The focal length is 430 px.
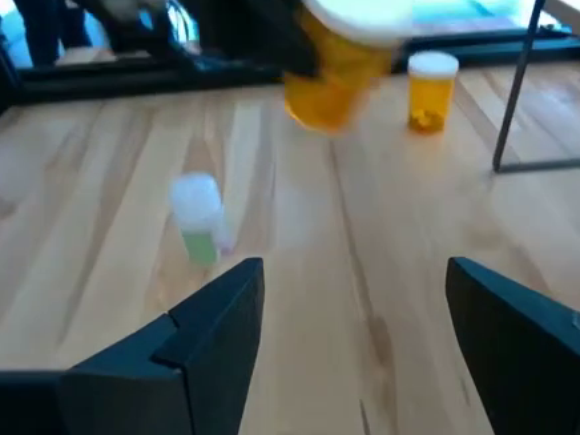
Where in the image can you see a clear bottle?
[196,216]

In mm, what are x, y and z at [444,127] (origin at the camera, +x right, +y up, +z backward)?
(154, 90, -416)

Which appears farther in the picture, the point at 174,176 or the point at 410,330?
the point at 174,176

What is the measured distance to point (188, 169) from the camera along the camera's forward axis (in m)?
0.405

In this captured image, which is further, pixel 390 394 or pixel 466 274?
pixel 390 394

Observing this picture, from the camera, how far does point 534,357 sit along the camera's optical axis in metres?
0.068

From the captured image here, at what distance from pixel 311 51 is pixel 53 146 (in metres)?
0.384

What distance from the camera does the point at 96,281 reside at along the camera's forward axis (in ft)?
1.018

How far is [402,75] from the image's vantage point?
51.6 cm

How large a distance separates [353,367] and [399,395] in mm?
29

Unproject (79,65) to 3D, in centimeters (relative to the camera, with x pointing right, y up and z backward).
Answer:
(-26.3, 19.1, -56.0)

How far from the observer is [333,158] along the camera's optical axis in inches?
15.49

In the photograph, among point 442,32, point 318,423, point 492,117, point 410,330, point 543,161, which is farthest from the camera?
point 442,32

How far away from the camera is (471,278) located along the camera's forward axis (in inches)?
3.52

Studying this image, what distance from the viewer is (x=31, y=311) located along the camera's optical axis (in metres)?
0.295

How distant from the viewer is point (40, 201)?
0.389m

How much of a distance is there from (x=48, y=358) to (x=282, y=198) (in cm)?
19.2

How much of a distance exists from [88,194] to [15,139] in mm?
163
